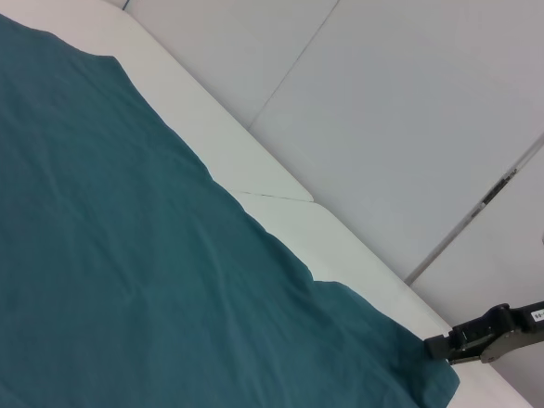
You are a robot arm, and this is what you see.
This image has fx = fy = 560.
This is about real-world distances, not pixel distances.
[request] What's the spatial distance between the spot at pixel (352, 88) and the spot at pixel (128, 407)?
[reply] That's roughly 68.6 centimeters.
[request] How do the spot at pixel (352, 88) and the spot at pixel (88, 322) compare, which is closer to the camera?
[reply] Closer: the spot at pixel (88, 322)
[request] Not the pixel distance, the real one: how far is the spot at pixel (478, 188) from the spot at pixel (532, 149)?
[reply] About 8.3 centimeters.
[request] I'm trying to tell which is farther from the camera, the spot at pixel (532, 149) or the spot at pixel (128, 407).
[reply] Looks like the spot at pixel (532, 149).
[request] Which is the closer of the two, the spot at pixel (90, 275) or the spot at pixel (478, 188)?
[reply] The spot at pixel (90, 275) is the nearer one.
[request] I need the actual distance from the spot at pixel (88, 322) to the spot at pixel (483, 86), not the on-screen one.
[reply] They're about 64.7 centimeters apart.
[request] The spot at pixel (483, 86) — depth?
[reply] The camera is 78.8 centimeters from the spot at pixel (483, 86).
